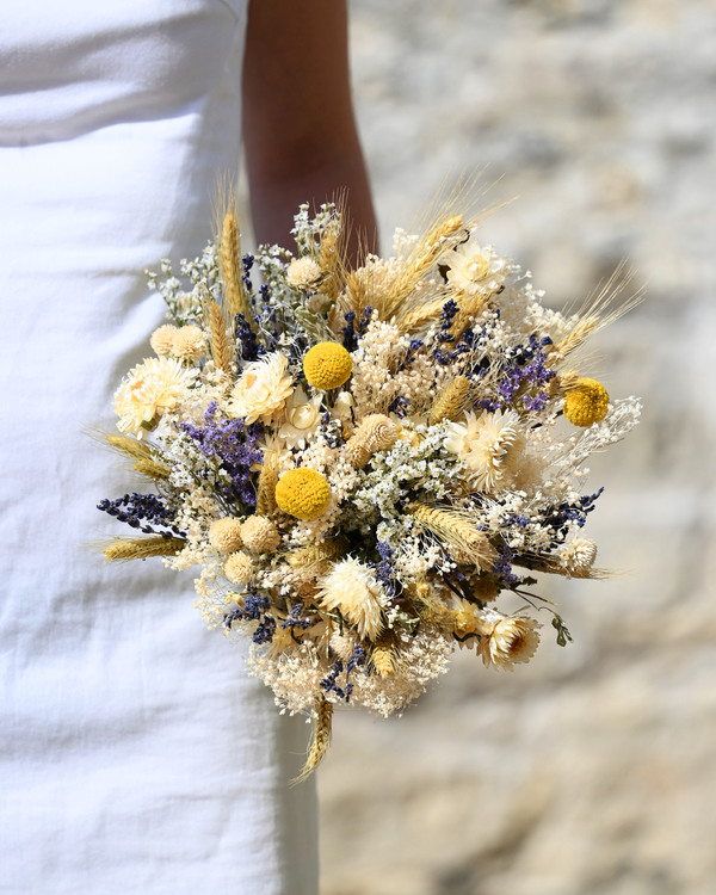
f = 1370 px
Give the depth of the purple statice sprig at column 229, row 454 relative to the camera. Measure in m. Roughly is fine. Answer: approx. 0.74 m
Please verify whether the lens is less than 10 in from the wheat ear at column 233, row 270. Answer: no
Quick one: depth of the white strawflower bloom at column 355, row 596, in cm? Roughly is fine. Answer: approx. 72 cm
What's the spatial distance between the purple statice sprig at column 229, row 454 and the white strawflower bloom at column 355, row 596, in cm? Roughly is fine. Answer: approx. 10 cm
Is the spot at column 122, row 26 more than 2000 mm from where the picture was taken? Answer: no
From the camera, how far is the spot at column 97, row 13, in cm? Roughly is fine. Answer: approx. 92 cm
